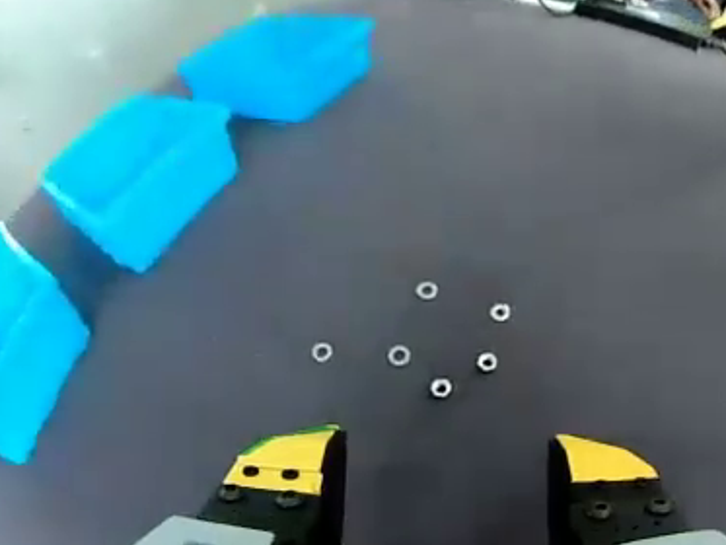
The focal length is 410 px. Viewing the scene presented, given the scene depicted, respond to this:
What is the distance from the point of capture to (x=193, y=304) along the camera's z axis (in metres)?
0.22

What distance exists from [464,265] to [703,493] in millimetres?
165

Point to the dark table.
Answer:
(598, 181)

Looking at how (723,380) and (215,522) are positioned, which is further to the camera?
(723,380)

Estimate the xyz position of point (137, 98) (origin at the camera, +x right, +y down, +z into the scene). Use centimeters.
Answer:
(-21.5, -15.1, 31.2)

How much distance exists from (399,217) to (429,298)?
59 mm

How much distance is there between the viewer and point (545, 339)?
0.17m

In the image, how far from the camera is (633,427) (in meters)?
0.14

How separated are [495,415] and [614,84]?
0.34 m

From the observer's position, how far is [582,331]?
172 millimetres

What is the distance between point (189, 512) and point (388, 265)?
16.0 centimetres

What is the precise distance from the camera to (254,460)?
90 mm

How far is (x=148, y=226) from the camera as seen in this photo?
23.8cm

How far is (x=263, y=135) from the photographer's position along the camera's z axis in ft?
1.04

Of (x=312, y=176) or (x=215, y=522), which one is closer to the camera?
(x=215, y=522)

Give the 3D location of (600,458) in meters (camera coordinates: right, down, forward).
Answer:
(0.054, 0.046, 0.080)

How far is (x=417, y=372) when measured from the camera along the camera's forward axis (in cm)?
17.7

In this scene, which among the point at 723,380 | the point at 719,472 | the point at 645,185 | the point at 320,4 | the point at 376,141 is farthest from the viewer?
the point at 320,4
